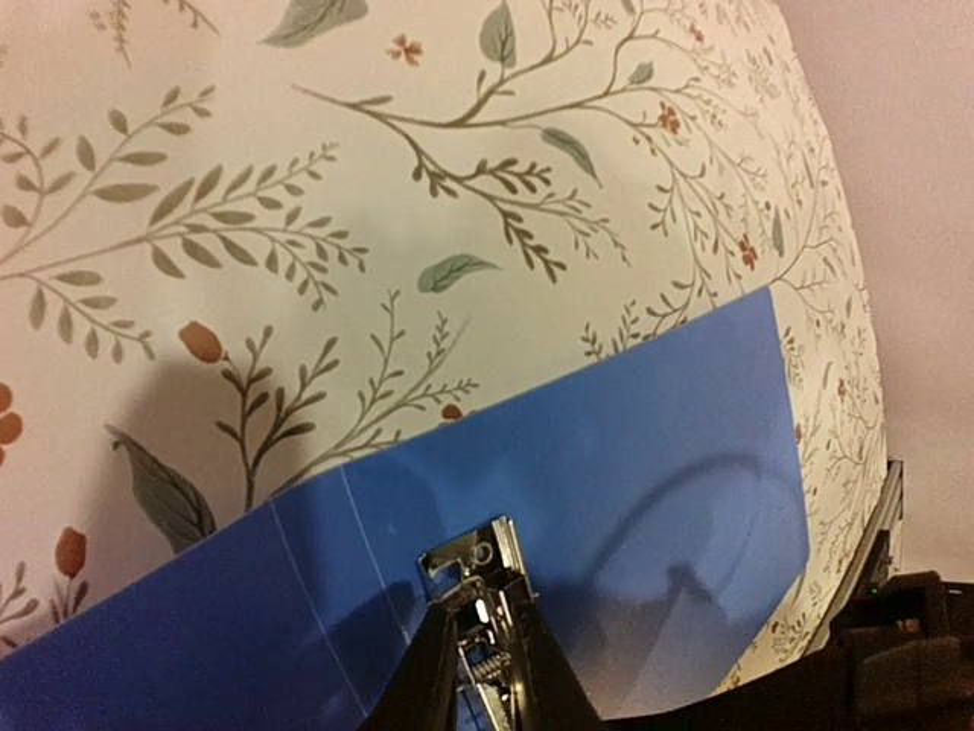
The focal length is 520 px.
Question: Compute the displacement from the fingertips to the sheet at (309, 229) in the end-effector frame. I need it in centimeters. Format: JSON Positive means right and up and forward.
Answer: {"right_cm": -3.8, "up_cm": 6.8, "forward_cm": 4.5}

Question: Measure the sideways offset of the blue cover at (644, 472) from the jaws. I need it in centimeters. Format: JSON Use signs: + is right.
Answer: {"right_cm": 5.2}

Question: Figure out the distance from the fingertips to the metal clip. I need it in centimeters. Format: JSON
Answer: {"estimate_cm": 2.6}

